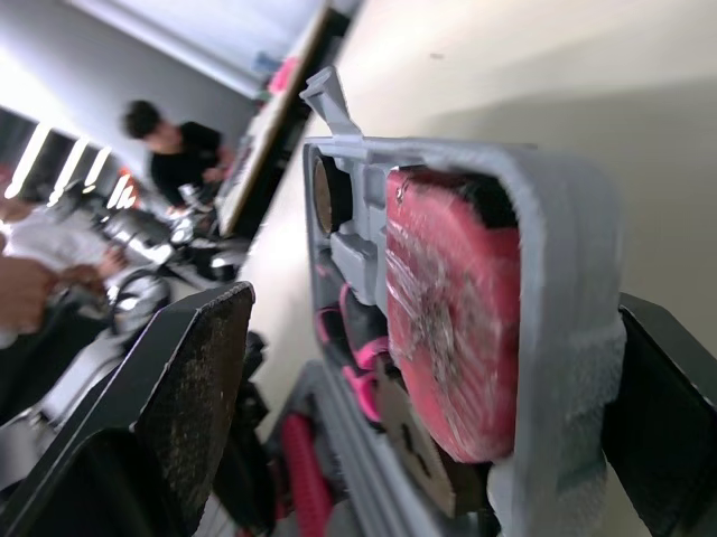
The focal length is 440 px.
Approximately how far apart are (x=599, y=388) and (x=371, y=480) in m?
0.13

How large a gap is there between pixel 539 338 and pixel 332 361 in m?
0.19

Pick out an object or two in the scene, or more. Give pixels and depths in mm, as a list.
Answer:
- tape measure (448, 313): 77 mm

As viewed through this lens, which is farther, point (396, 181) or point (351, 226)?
point (351, 226)

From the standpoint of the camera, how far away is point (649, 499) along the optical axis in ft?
0.22

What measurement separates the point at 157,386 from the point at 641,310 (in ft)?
0.25

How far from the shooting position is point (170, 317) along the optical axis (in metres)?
0.07

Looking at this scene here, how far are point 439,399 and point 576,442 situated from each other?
0.088 feet

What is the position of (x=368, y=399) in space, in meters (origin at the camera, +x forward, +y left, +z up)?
(0.176, -0.003, -0.053)

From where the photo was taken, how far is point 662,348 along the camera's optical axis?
0.06 m

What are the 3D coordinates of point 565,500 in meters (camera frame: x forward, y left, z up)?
(0.069, -0.033, -0.037)

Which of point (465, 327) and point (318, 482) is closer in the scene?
point (465, 327)

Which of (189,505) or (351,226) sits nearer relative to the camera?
(189,505)

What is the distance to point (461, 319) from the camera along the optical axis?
0.07 metres

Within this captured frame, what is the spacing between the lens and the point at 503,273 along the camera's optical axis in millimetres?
63

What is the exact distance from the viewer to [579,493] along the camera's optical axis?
70mm

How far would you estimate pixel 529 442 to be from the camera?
63 mm

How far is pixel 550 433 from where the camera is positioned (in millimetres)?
63
